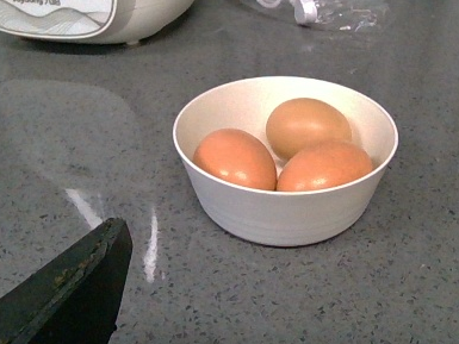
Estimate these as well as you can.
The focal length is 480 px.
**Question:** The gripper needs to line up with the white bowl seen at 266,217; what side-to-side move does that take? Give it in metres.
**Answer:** left by 0.013m

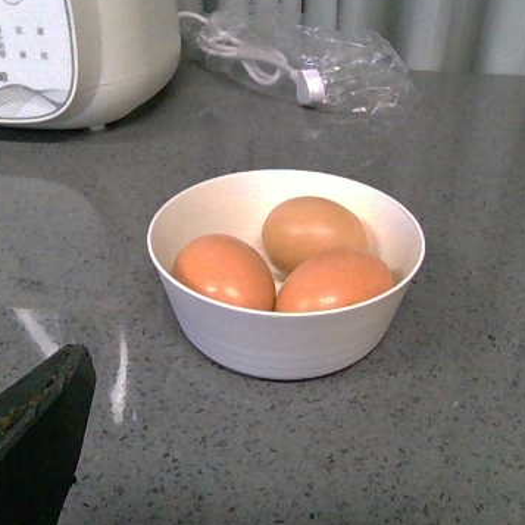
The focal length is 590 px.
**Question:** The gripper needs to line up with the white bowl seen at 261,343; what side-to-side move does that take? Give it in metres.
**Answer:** left by 0.013m

